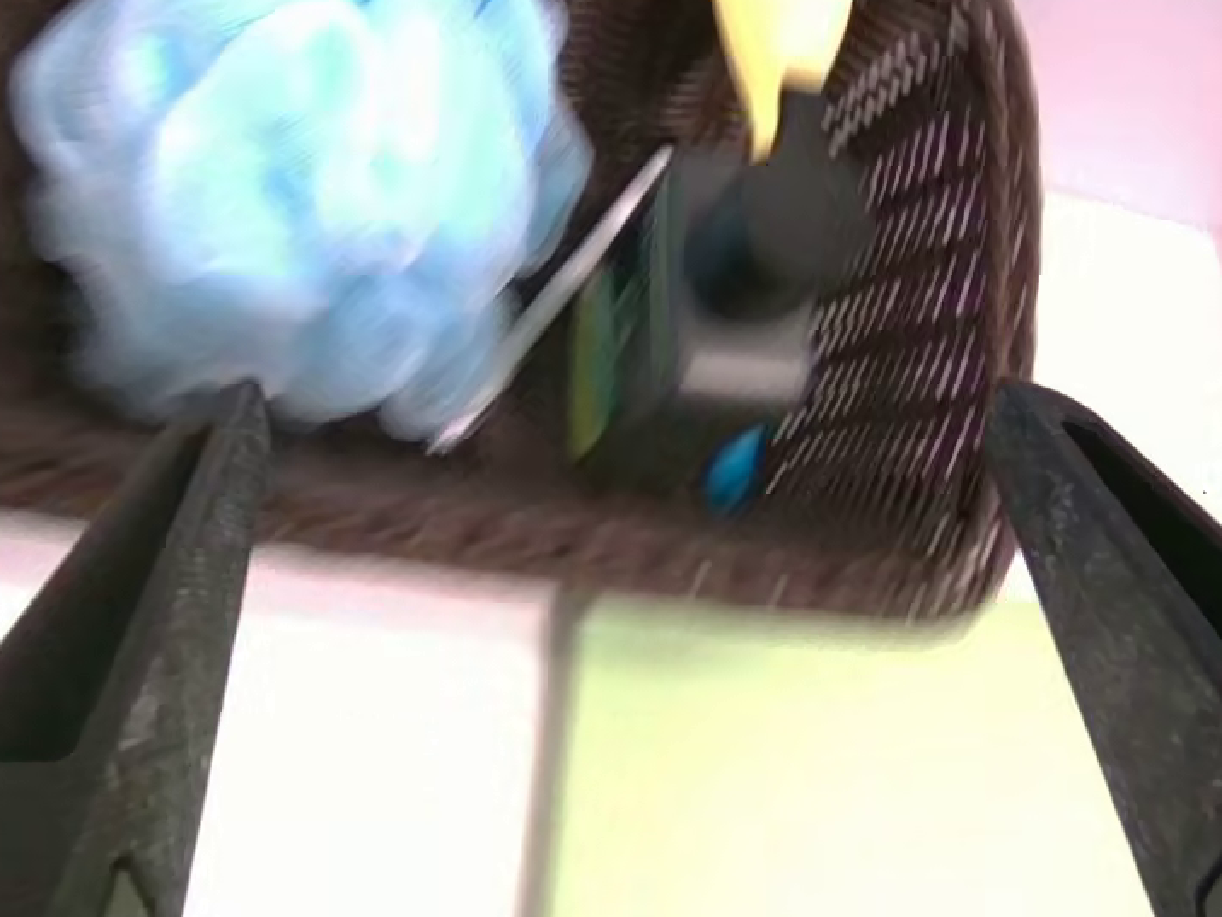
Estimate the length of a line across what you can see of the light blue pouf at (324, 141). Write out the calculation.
Physical size: about 13.5 cm
Edges: (32, 195), (564, 97)
Size in pixels = sqrt((564 - 32)^2 + (195 - 97)^2) = 541 px
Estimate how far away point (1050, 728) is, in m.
0.380
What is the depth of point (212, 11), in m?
0.229
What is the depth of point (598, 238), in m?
0.337
